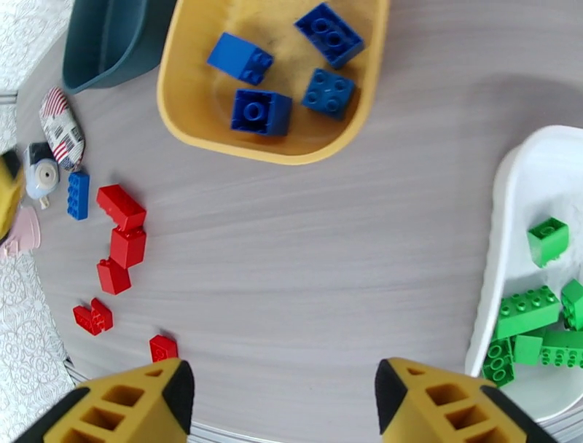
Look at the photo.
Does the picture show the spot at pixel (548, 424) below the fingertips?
yes
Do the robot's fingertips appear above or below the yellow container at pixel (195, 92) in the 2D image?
below
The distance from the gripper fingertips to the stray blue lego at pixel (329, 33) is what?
0.218 m
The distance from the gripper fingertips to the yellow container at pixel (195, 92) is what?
0.238 m
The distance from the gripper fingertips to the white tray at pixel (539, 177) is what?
0.235 m
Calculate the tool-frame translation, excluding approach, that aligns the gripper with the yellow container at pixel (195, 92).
left by 0.084 m, up by 0.076 m
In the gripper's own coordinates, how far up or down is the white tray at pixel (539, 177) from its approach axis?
up by 0.036 m
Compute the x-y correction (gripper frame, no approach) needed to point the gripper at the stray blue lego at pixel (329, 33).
right by 0.027 m, up by 0.122 m
